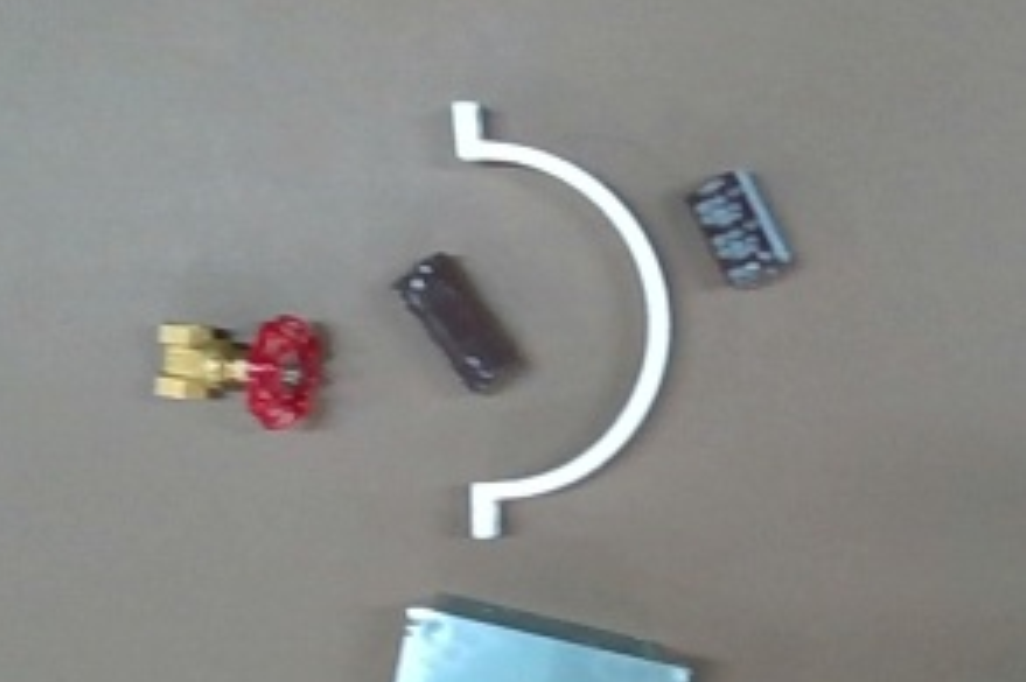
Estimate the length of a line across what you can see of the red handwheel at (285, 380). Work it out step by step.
Physical span ≈ 5.0 cm
Edges: (285, 316), (285, 428)
Span in pixels = 428 - 316 = 112 px
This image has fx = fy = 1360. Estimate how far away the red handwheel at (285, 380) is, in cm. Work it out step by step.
Depth = focal length * physical span / span in pixels = 1360 * 5.0 / 112 = 60.7 cm
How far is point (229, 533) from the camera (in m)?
0.658
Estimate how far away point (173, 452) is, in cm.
65.3
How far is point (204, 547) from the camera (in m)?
0.659
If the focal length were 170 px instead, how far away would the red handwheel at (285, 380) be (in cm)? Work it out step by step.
Depth = focal length * physical span / span in pixels = 170 * 5.0 / 112 = 7.6 cm
